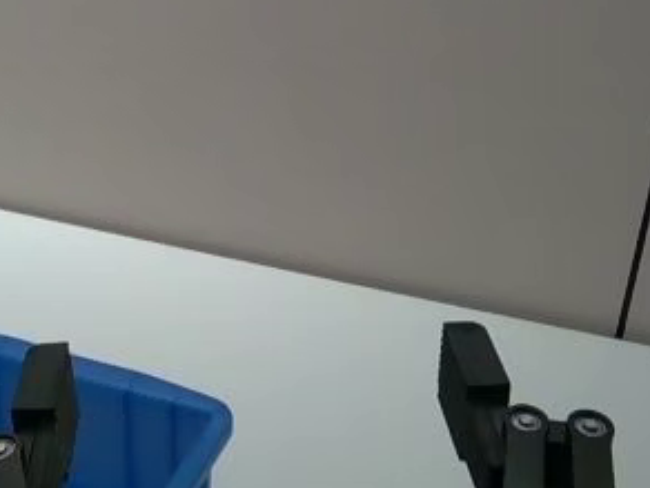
The spot at (127, 141) from the spot at (54, 45), distance? I need it in m. Answer in a sentence. Answer: They're about 0.089 m apart.
I'd like to know the distance between the spot at (426, 235) and the spot at (94, 166). I need it in m. Tell me briefly. Answer: Just about 0.253 m.
Work out whether the spot at (412, 426) or the spot at (54, 45) is the more distant one. Answer in a sentence. Answer: That's the spot at (54, 45).
Kindly provide the distance between the spot at (18, 61) and the spot at (412, 426). I need it in m. Tell me briefly. Answer: Around 0.385 m, point to point.
From this vantage point, how far off is the spot at (127, 141)? I need it in m. Tell me briefly. Answer: Looks like 0.637 m.
What is the distance between the camera and the spot at (426, 235)? I need it in m. Tell me briefly. Answer: Around 0.604 m.
Could you estimate how far the spot at (18, 61) is from the camera? I need it in m. Answer in a sentence. Answer: I'd say 0.631 m.
